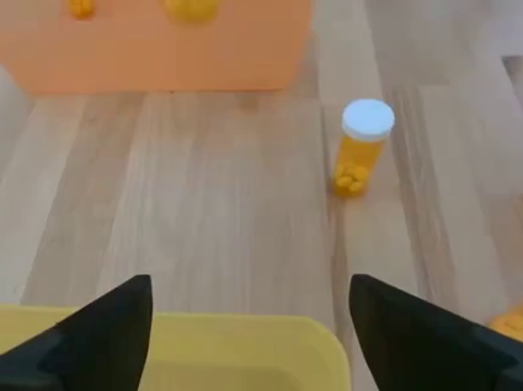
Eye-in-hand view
To close up the space between the gripper and the orange bin @ (x=128, y=49), which way should the gripper move sideways?
left

To bring the white cap @ (x=368, y=116) to the yellow tray @ (x=245, y=381), is the motion to the right or to the left in the image?
left

As seen in this image, should the gripper go down or up to line up with the white cap @ (x=368, y=116)?
up

Looking at the photo, should the gripper move up or down to increase its distance from the orange bin @ (x=128, y=49)?
down

When the yellow tray @ (x=245, y=381) is moved to the orange bin @ (x=128, y=49), is the motion up or down in the image?
up

